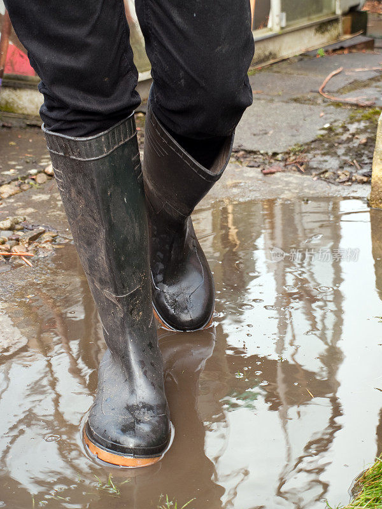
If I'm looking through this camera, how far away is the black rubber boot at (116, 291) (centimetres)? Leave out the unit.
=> 105.3
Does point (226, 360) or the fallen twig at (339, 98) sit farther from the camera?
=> fallen twig at (339, 98)
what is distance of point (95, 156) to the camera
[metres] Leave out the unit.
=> 1.006
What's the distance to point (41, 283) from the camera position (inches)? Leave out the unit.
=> 55.3
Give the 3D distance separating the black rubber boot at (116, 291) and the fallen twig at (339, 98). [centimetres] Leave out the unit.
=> 140.6
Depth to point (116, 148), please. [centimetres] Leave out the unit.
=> 101.7
